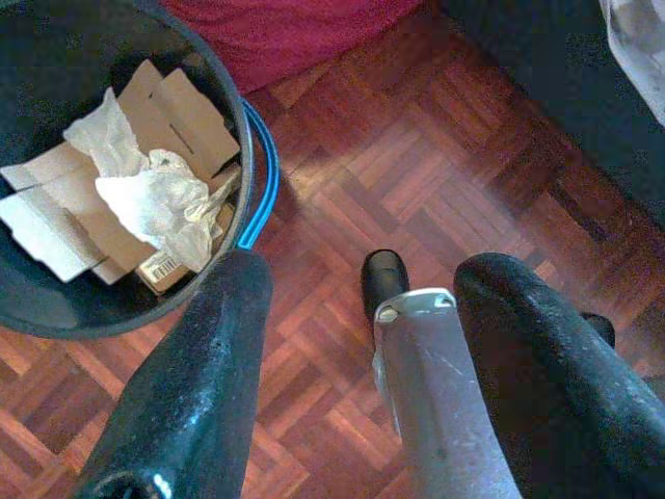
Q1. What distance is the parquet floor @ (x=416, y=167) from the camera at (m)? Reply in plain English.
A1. Measured from the camera, the parquet floor @ (x=416, y=167) is 0.634 m away.

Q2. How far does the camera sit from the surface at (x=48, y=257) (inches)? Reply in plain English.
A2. From the lens, the surface at (x=48, y=257) is about 17.1 in away.

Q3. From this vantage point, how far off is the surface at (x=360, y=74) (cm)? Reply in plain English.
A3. The surface at (x=360, y=74) has a depth from the camera of 63.2 cm.

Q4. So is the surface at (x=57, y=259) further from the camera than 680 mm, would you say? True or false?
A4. false

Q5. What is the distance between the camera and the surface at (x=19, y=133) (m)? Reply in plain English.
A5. The surface at (x=19, y=133) appears at a camera distance of 0.434 m.

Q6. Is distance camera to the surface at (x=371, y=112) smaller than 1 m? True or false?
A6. true

